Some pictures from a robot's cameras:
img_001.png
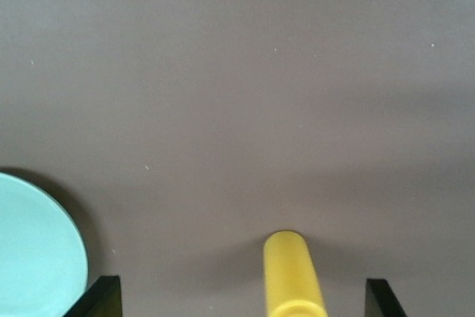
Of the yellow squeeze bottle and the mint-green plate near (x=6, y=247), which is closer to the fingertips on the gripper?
yellow squeeze bottle

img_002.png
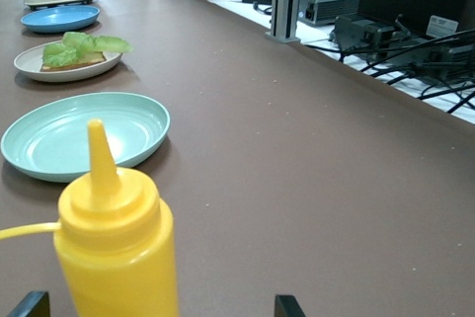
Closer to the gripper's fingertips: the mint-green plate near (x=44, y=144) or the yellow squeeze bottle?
yellow squeeze bottle

